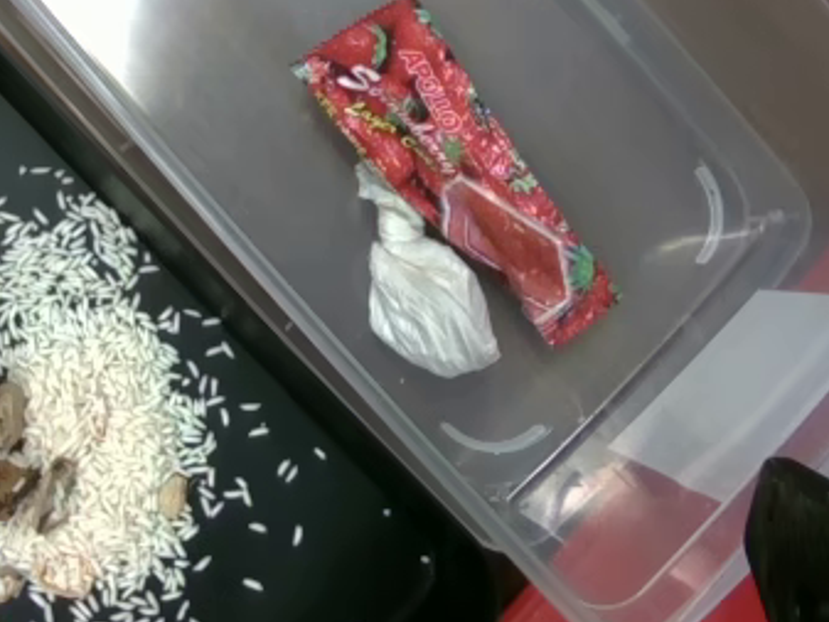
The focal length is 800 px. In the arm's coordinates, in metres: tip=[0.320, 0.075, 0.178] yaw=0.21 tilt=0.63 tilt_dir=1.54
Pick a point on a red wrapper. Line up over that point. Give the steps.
Red wrapper: at (384, 77)
Spot straight below the gripper: (269, 394)
Gap right in the image ≈ 0.036 m
Gap up in the image ≈ 0.110 m
Image right, in the arm's axes = (cos(yaw), sin(yaw)) = (cos(0.21), sin(0.21)) = (0.978, 0.208)
Image up, in the arm's axes = (-sin(yaw), cos(yaw)) = (-0.208, 0.978)
Move = gap right * image right + gap up * image up = 0.036 * (0.978, 0.208) + 0.110 * (-0.208, 0.978) = (0.012, 0.115) m
New position = tip + move = (0.320, 0.075) + (0.012, 0.115) = (0.332, 0.190) m
Distance to move = sqrt(0.012^2 + 0.115^2) = 0.116 m
Lined up before moving (within 0.02 m)? 0.116 >= 0.02, so no
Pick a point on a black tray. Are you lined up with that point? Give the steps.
Black tray: at (384, 571)
Spot straight below the gripper: (269, 394)
Gap right in the image ≈ 0.042 m
Gap up in the image ≈ -0.061 m
Image right, in the arm's axes = (cos(yaw), sin(yaw)) = (cos(0.21), sin(0.21)) = (0.978, 0.208)
Image up, in the arm's axes = (-sin(yaw), cos(yaw)) = (-0.208, 0.978)
Move = gap right * image right + gap up * image up = 0.042 * (0.978, 0.208) + (-0.061) * (-0.208, 0.978) = (0.054, -0.051) m
New position = tip + move = (0.320, 0.075) + (0.054, -0.051) = (0.374, 0.024) m
Distance to move = sqrt(0.054^2 + (-0.051)^2) = 0.074 m
Lined up (within 0.02 m)? 0.074 >= 0.02, so no
